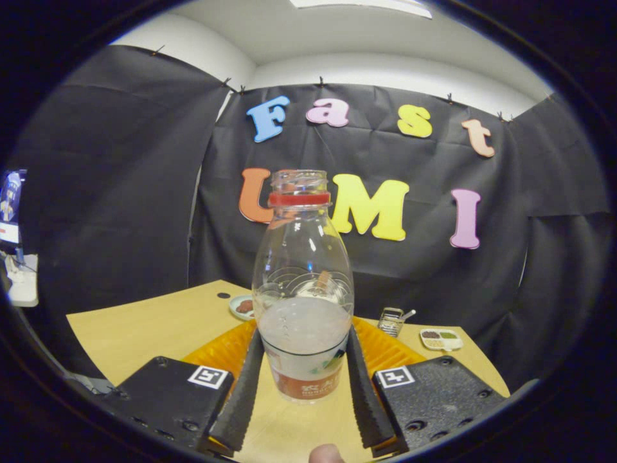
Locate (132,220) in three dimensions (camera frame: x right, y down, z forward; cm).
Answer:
(-91.3, -7.6, 81.7)

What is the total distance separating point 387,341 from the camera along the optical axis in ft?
0.322

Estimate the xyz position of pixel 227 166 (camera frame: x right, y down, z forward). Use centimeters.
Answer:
(-45.5, -42.7, 107.9)

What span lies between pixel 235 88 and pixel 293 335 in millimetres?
1848

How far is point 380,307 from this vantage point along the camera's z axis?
2.612 feet

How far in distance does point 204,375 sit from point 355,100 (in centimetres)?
134.3

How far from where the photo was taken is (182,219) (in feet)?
3.488

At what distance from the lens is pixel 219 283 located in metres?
0.907

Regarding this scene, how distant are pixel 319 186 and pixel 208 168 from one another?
123.0cm

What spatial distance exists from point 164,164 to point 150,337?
3.311ft

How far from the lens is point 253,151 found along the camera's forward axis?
1.088 meters

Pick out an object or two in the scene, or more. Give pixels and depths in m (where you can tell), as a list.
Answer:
- small glass jar [391,319]
- juice bottle [303,289]: 0.093 m
- little round dish [241,307]: 0.679 m
- wooden table [142,328]: 0.404 m
- orange ridged mat [380,348]: 0.092 m
- small white tray [441,338]: 0.510 m

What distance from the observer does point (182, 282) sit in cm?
107.0

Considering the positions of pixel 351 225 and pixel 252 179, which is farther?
pixel 252 179

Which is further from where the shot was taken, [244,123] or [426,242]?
[244,123]

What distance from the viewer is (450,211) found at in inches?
30.05

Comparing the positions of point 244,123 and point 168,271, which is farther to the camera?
point 244,123

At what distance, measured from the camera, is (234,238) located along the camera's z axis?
1.013 metres
